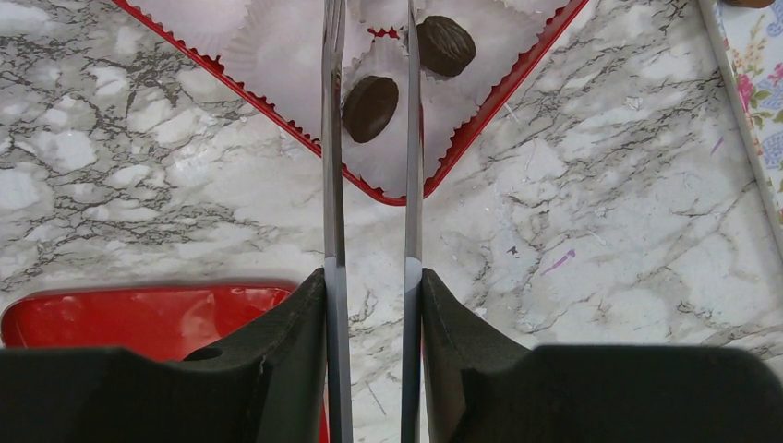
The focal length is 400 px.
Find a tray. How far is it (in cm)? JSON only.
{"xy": [262, 106], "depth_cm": 17.8}
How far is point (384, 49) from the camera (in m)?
0.203
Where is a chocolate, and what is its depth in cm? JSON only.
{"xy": [373, 96], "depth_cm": 20.6}
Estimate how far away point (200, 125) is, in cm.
22.4
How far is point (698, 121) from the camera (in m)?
0.246
